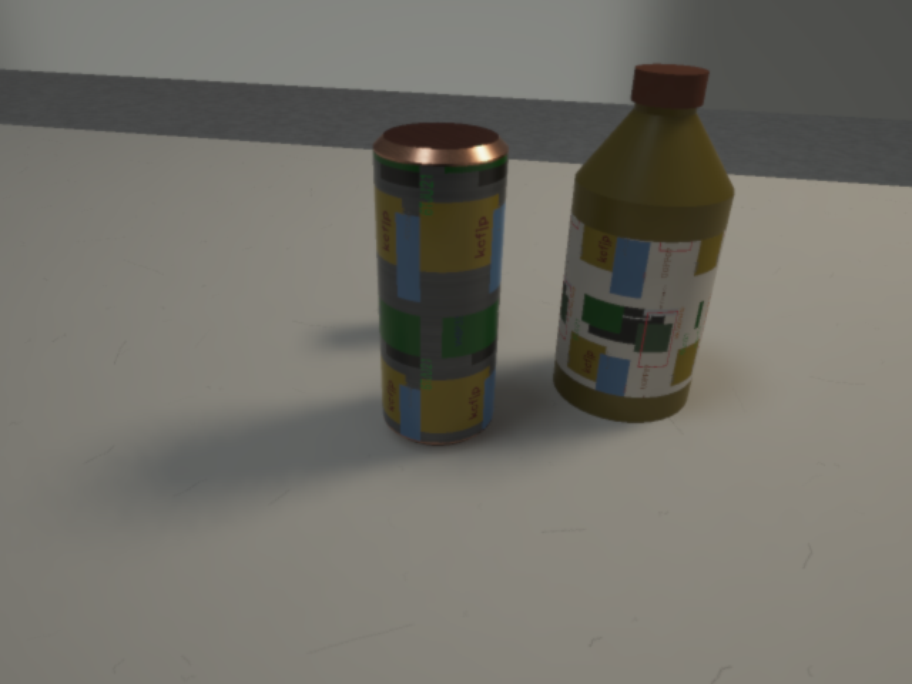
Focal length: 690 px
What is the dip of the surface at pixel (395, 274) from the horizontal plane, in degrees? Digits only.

90

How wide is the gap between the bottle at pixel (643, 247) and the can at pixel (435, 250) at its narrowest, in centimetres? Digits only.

4

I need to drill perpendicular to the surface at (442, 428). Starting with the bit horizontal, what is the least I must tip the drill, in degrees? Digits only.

0

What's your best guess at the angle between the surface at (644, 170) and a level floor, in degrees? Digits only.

55

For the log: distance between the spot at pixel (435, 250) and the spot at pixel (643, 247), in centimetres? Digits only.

9

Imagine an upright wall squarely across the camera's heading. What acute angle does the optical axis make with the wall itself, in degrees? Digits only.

60

